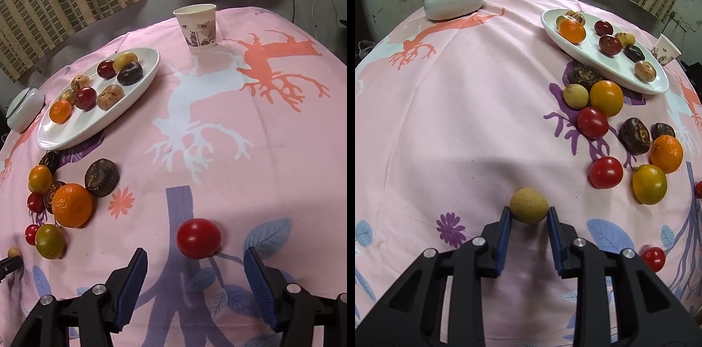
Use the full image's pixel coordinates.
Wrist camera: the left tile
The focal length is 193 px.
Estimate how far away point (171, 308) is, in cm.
14.1
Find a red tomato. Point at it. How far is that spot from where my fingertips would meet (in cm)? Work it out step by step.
Where the fingertips would meet: pixel (198, 255), depth ≈ 12.9 cm
Red tomato: pixel (198, 238), depth ≈ 13.4 cm
Ahead = object depth - fingertip depth = 13.4 - 12.9 = 0.5 cm
Right of the fingertips ≈ 0.0 cm
Down from the fingertips ≈ -1.1 cm
Total distance = √(ahead² + right² + down²) = √(0.5² + 0.0² + (-1.1)²) = 1.2 cm
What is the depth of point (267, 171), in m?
0.160
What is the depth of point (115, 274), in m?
0.088
